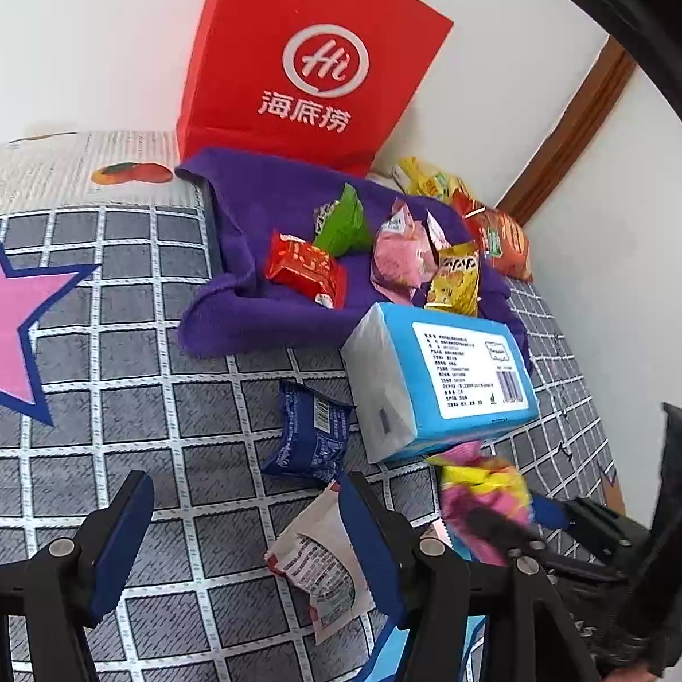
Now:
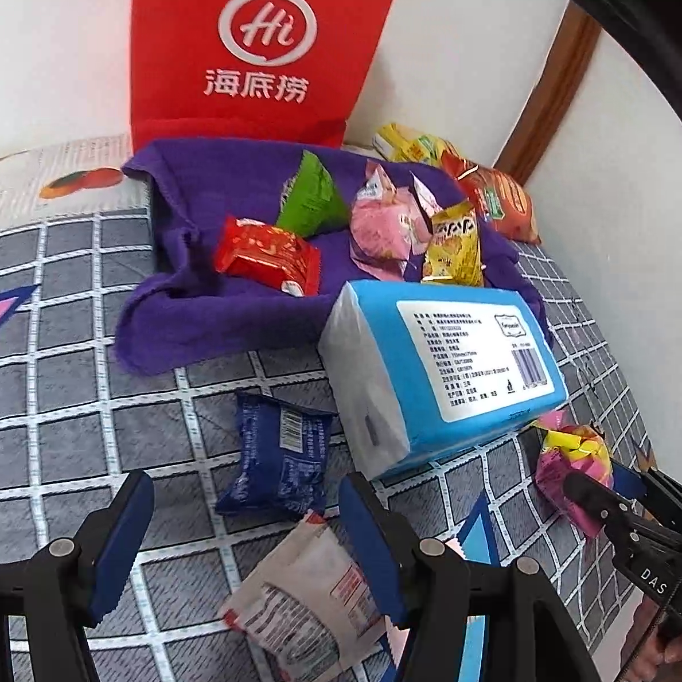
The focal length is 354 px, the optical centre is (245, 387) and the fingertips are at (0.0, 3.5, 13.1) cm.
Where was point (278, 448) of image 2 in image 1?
[312, 427]
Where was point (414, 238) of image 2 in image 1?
[423, 268]
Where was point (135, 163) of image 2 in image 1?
[193, 167]
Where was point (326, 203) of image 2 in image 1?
[356, 231]
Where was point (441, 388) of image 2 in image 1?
[441, 393]
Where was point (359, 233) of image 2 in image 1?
[381, 260]
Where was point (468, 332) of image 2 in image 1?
[464, 352]
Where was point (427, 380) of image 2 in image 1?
[432, 385]
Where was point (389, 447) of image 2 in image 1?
[399, 434]
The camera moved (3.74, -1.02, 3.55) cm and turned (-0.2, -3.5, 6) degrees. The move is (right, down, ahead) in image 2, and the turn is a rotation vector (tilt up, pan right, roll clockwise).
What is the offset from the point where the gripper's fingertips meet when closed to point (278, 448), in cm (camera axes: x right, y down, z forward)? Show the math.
Same point in image 1: (312, 427)
Lens distortion: small
Without the rotation = (312, 427) rotated by (0.2, 3.5, -6) degrees = (338, 418)
Parallax in x = 338 - 278 = 60 px
Pixels from centre = 338 - 245 = 93 px
Depth = (focal length × move right - pixels from centre × move ahead) / parallax = (354 × 3.74 - 93 × 3.55) / 60 = (1323.96 - 330.15) / 60 = 993.81 / 60 = 16.6 cm
Right of the camera = (x - centre x) × depth / focal length = (278 - 245) × 16.6 / 354 = 1.5 cm
Down from the camera = (y - centre y) × depth / focal length = (448 - 387) × 16.6 / 354 = 2.9 cm
From the fingertips = (right, down, depth) - fingertips = (1.5, 2.9, 16.6) - (0.0, 3.5, 13.1) = (1.5, -0.6, 3.5) cm
Between the fingers? no
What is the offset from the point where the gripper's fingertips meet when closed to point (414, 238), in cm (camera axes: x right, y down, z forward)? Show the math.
Same point in image 1: (423, 268)
Lens distortion: too large to triangulate
Depth by eye ≈ 26.7 cm
Right of the camera ≈ 14.9 cm
Down from the camera ≈ -13.2 cm
From the fingertips = (right, down, depth) - fingertips = (14.9, -13.2, 26.7) - (0.0, 3.5, 13.1) = (14.9, -16.7, 13.6) cm
Between the fingers? no
